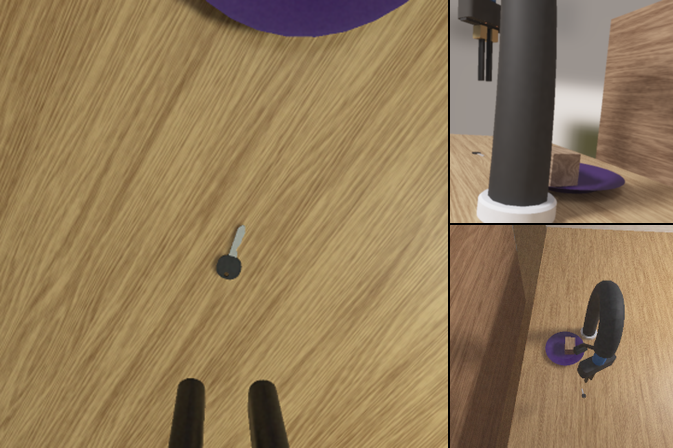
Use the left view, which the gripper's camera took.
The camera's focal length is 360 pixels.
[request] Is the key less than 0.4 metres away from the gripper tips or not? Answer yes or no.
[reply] yes
